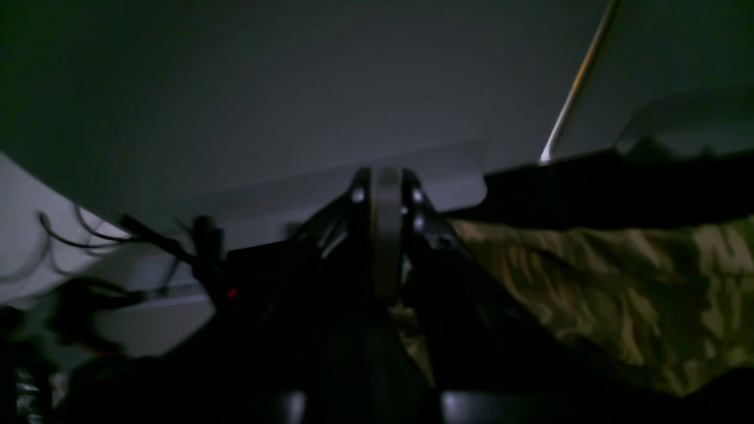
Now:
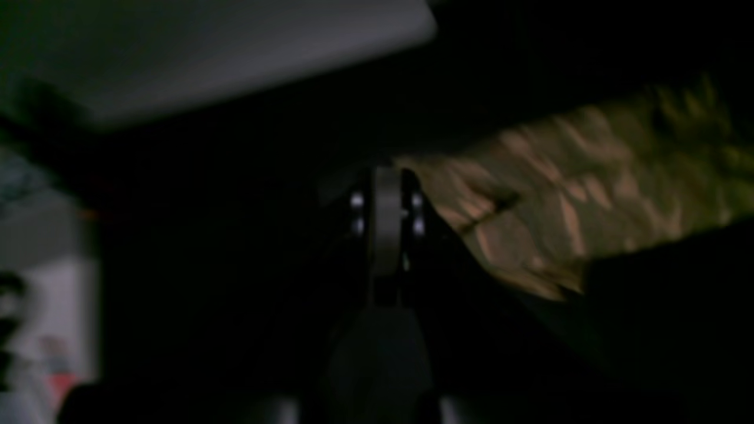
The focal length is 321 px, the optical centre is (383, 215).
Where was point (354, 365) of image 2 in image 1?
out of view
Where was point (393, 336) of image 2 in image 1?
out of view
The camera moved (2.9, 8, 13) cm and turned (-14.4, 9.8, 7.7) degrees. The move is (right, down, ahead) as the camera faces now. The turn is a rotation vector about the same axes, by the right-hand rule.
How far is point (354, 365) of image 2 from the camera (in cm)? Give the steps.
Same point in image 1: out of view, so can't triangulate
Estimated depth ~ 29.2 cm
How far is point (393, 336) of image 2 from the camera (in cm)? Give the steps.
Same point in image 1: out of view, so can't triangulate
Estimated depth ~ 29.8 cm
